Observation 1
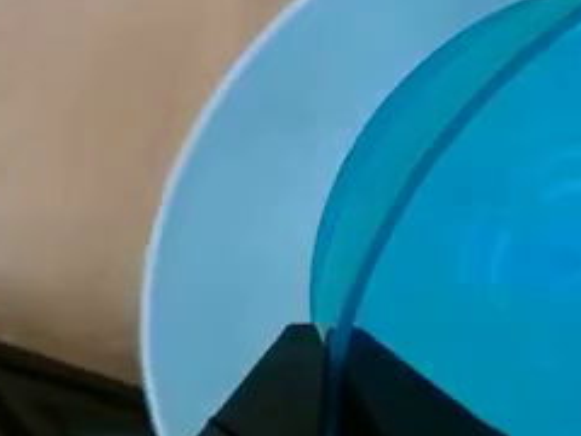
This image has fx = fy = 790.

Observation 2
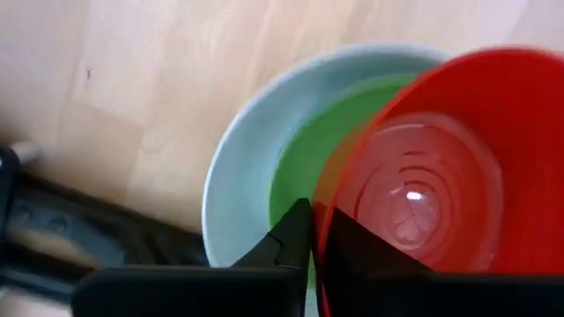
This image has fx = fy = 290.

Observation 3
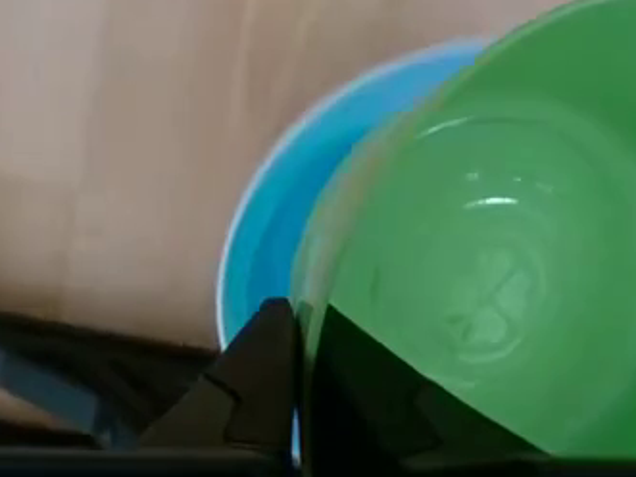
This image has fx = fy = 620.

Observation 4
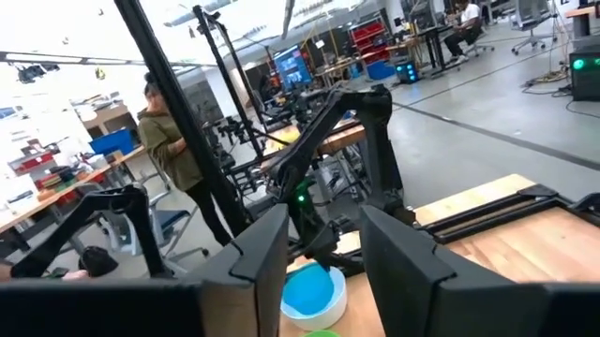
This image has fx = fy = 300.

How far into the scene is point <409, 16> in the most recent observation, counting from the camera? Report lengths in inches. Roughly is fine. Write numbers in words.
Two hundred thirteen inches.
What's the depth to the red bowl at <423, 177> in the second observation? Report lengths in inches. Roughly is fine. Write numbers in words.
Five inches.
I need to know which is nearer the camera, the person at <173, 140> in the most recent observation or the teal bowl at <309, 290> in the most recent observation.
The teal bowl.
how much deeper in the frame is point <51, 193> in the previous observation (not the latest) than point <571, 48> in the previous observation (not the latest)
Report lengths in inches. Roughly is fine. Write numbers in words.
Four inches.
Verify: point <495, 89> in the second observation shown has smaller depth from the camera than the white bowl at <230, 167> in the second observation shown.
Yes.
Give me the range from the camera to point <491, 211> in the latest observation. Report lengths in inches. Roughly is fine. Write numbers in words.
Thirty inches.
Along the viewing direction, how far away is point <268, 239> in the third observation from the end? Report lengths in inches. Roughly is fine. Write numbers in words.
Three inches.
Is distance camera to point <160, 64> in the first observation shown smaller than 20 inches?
Yes.
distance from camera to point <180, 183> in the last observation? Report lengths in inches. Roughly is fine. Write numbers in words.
Ninety-six inches.
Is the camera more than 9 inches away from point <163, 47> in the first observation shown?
No.
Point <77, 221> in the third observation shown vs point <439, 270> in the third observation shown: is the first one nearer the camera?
No.
